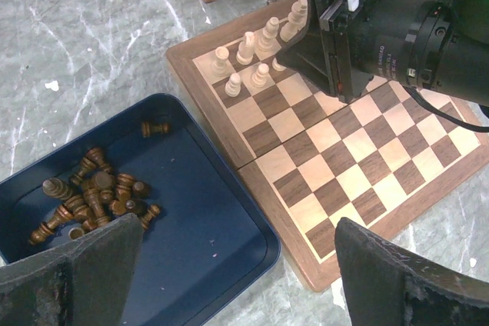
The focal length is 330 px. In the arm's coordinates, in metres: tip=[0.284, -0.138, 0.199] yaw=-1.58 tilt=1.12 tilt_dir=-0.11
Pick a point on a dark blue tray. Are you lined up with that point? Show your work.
Dark blue tray: pixel (209, 250)
Spot straight below the gripper: (206, 240)
Gap right in the picture ≈ 0.003 m
Gap up in the picture ≈ -0.009 m
Picture right, in the arm's axes = (cos(yaw), sin(yaw)) = (cos(-1.58), sin(-1.58)) = (-0.009, -1.000)
Picture up, in the arm's axes = (-sin(yaw), cos(yaw)) = (1.000, -0.009)
Move = gap right × picture right + gap up × picture up = 0.003 × (-0.009, -1.000) + (-0.009) × (1.000, -0.009) = (-0.009, -0.003) m
Goal = tip + move = (0.284, -0.138) + (-0.009, -0.003) = (0.275, -0.141) m
Length of the move = √((-0.009)² + (-0.003)²) = 0.009 m
Lined up (within 0.02 m)? 0.009 < 0.02, so yes
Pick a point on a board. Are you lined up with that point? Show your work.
Board: pixel (363, 160)
Spot straight below the gripper: (206, 240)
Gap right in the picture ≈ 0.162 m
Gap up in the picture ≈ 0.086 m
Picture right, in the arm's axes = (cos(yaw), sin(yaw)) = (cos(-1.58), sin(-1.58)) = (-0.009, -1.000)
Picture up, in the arm's axes = (-sin(yaw), cos(yaw)) = (1.000, -0.009)
Move = gap right × picture right + gap up × picture up = 0.162 × (-0.009, -1.000) + 0.086 × (1.000, -0.009) = (0.085, -0.163) m
Goal = tip + move = (0.284, -0.138) + (0.085, -0.163) = (0.369, -0.301) m
Length of the move = √(0.085² + (-0.163)²) = 0.184 m
Lined up (within 0.02 m)? 0.184 ≥ 0.02, so no
